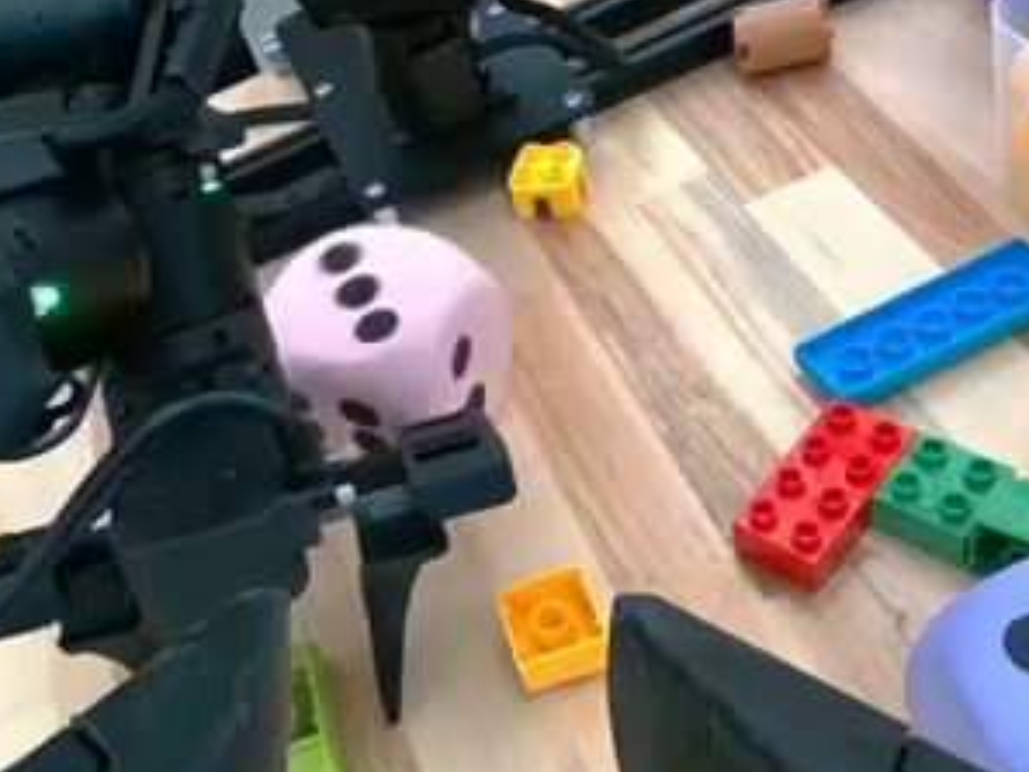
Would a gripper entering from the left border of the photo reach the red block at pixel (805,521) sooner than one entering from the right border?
no
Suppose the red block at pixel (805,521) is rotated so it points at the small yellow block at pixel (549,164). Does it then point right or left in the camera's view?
left
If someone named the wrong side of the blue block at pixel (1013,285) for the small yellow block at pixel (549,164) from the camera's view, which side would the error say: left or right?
right
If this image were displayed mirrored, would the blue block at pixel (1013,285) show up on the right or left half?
left
